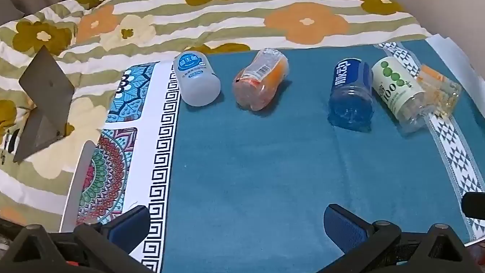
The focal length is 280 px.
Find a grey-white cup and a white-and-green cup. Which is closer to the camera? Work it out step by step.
Grey-white cup: pixel (197, 80), depth ≈ 37.5 cm
White-and-green cup: pixel (400, 91), depth ≈ 32.9 cm
Compare the depths: 32.9 < 37.5
Closer to the camera: white-and-green cup
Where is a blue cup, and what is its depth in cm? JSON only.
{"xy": [351, 91], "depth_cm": 32.3}
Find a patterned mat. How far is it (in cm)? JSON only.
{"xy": [122, 148], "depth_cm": 38.8}
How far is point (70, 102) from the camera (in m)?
0.75
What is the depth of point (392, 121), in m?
0.37
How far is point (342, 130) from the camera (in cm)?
36.7
